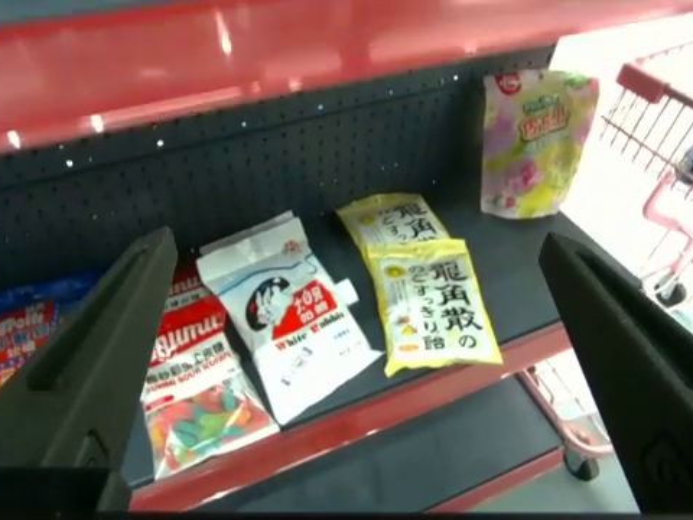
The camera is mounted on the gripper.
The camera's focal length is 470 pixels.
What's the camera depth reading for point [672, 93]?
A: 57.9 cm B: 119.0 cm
A
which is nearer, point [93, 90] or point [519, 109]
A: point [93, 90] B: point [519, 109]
A
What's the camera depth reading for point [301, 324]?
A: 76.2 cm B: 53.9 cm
B
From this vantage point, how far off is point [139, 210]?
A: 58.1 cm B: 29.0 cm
A
